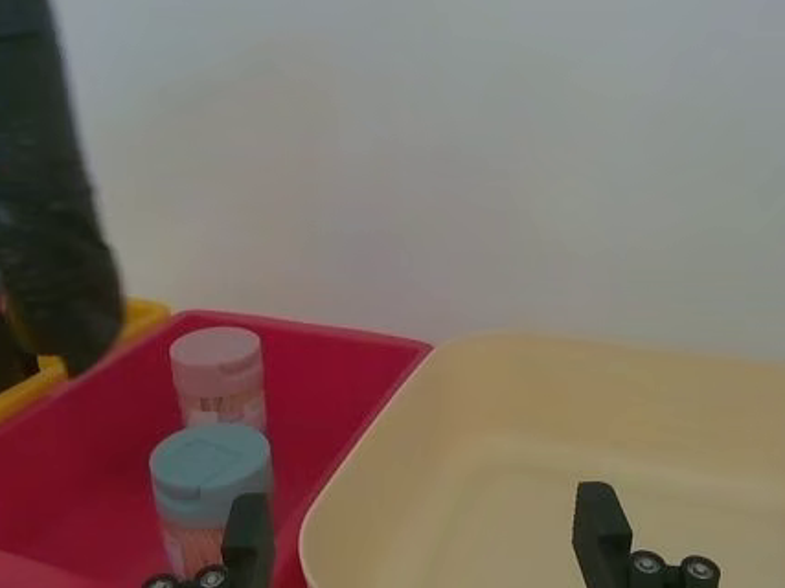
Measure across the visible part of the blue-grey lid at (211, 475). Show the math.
True size ≈ 4.6 cm
Edge pixels: (154, 484), (270, 466)
Size in pixels = √((270 − 154)² + (484 − 466)²) = 117 px
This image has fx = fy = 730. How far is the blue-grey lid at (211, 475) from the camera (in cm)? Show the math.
Distance from the camera = focal length × true size ÷ size in pixels = 730 × 4.6 ÷ 117 = 28.7 cm
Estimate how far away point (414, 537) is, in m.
0.376
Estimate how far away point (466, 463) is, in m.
0.433
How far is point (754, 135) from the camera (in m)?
0.415
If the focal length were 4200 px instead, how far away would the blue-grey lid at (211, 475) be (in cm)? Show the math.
Distance from the camera = focal length × true size ÷ size in pixels = 4200 × 4.6 ÷ 117 = 165.1 cm
